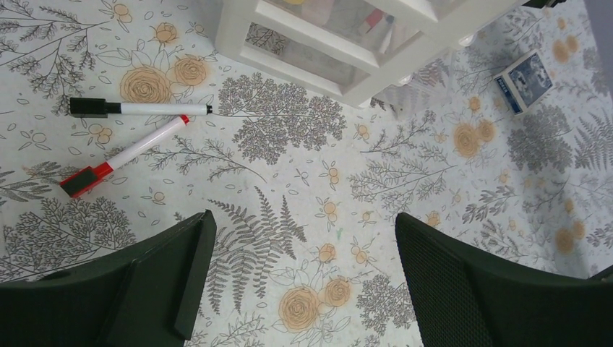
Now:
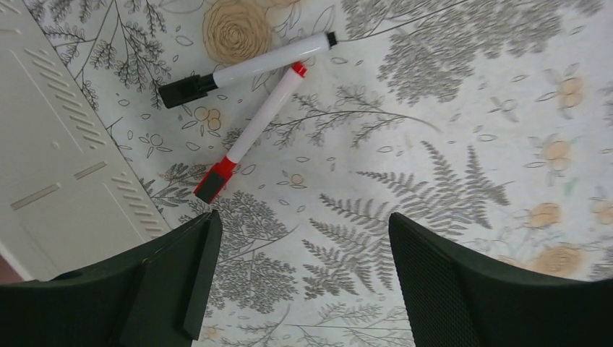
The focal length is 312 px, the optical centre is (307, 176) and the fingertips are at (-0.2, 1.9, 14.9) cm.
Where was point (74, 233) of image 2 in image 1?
out of view
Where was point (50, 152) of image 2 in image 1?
out of view
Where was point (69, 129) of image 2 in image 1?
out of view
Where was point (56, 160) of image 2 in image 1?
out of view
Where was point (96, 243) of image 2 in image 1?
out of view
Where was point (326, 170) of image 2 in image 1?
[184, 193]
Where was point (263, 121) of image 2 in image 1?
[147, 144]
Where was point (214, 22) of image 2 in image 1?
[133, 77]
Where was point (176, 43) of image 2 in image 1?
[98, 79]
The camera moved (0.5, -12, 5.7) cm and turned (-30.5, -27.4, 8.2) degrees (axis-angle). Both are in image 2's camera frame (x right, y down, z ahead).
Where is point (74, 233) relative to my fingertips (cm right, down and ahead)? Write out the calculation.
In image 1: out of view, so can't triangulate
Estimated depth ≈ 15.6 cm
Right of the camera ≈ -11.8 cm
Down from the camera ≈ 2.9 cm
Offset = (right, down, depth) - fingertips = (-11.8, 2.9, 15.6) - (-0.2, 1.9, 14.9) = (-11.6, 1.0, 0.7) cm
Between the fingers? no
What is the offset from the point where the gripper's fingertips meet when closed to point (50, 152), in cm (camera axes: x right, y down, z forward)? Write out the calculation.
In image 1: out of view, so can't triangulate
Estimated depth ≈ 16.0 cm
Right of the camera ≈ -13.4 cm
Down from the camera ≈ -1.2 cm
Offset = (right, down, depth) - fingertips = (-13.4, -1.2, 16.0) - (-0.2, 1.9, 14.9) = (-13.2, -3.1, 1.1) cm
Between the fingers? no
